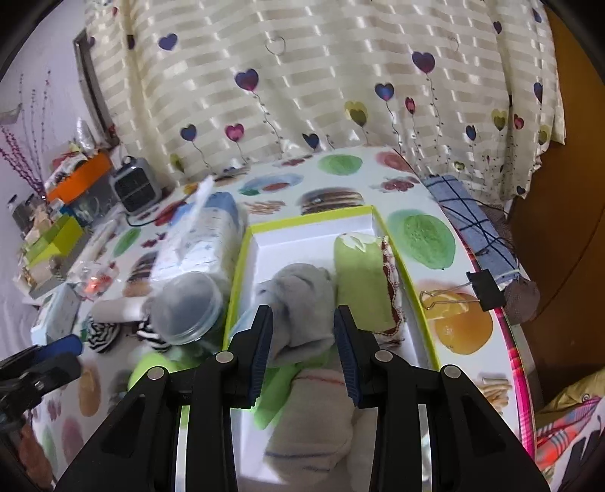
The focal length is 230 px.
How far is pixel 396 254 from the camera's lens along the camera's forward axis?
0.200 m

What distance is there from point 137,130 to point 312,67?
1.568 ft

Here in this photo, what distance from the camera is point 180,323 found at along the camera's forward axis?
0.524ft

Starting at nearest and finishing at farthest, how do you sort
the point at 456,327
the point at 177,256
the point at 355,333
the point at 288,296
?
the point at 355,333 < the point at 288,296 < the point at 456,327 < the point at 177,256

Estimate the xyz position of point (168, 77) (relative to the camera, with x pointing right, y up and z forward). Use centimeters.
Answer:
(-33.1, 43.9, 38.3)

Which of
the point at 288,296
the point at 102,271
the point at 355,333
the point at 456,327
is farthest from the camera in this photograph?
the point at 102,271

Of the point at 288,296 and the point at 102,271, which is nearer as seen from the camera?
the point at 288,296

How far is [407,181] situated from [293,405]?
35.0 cm

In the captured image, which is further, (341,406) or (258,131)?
(258,131)

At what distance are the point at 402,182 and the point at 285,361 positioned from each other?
0.322m

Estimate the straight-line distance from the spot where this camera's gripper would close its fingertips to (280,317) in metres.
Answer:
0.013

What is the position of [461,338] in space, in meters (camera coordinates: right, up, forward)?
(0.140, -0.073, 0.158)

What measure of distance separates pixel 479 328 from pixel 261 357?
194 mm

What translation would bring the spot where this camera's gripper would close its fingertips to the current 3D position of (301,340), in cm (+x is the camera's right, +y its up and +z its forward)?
(-0.1, -1.6, 0.6)

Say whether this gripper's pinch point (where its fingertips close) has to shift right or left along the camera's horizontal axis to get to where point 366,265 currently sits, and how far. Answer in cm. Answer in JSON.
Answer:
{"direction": "right", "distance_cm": 5.4}

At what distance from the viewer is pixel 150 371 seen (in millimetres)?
62

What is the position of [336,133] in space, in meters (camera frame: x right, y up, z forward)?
(0.092, 0.312, 0.540)

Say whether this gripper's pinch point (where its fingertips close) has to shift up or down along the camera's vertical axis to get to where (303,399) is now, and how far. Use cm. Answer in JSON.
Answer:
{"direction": "down", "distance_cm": 4.7}

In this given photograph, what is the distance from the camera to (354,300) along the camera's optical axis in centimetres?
16.6

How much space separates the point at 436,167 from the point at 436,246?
0.498m

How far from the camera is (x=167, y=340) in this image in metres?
0.154

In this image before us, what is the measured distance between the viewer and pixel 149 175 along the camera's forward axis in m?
0.462

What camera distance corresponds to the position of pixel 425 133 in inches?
20.43

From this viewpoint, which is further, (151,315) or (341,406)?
(151,315)

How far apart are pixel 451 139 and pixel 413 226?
487mm

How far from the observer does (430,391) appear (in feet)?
0.198

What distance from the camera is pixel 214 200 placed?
27.1 centimetres
